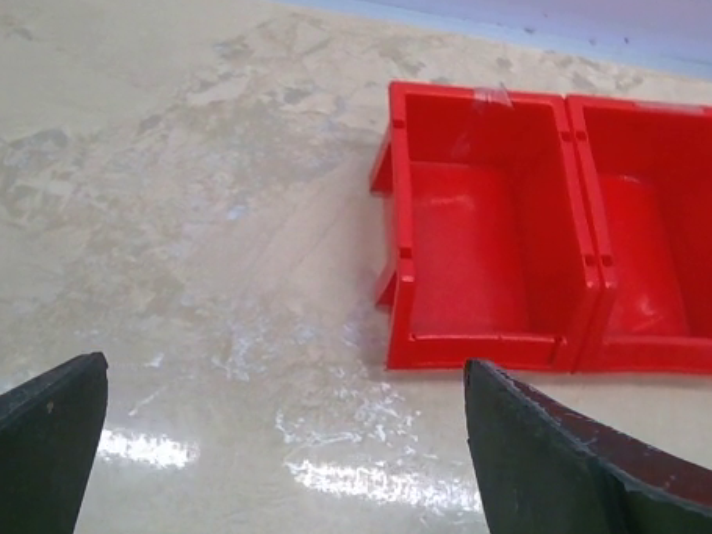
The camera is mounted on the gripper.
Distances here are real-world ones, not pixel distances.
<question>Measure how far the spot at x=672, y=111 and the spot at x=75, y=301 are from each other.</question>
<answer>They're about 420 mm apart.</answer>
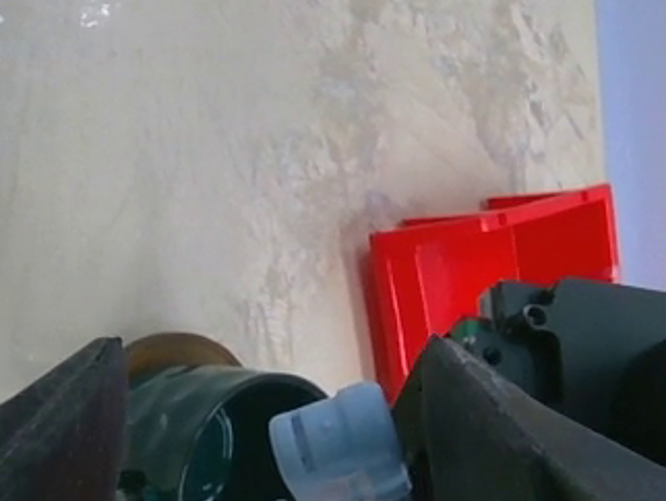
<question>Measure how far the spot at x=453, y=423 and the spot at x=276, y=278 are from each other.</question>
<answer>They're about 354 mm apart.</answer>
